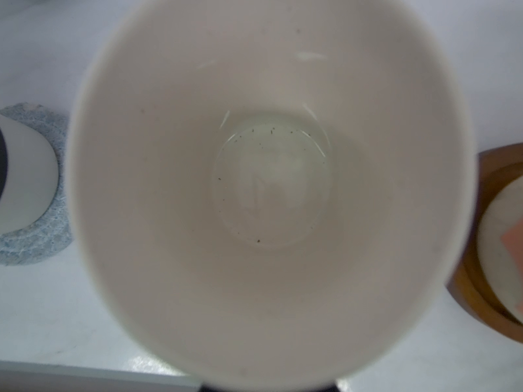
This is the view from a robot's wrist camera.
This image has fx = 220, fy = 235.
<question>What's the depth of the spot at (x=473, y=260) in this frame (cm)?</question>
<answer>12.3 cm.</answer>
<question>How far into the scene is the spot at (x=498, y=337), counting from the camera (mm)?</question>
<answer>135 mm.</answer>
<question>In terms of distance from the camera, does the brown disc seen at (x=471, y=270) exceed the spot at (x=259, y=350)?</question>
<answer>Yes.</answer>
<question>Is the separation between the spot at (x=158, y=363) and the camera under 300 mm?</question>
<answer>Yes.</answer>
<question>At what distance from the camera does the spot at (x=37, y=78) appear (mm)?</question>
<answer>161 mm.</answer>
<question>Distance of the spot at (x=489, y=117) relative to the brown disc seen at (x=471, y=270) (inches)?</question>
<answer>3.7 in.</answer>
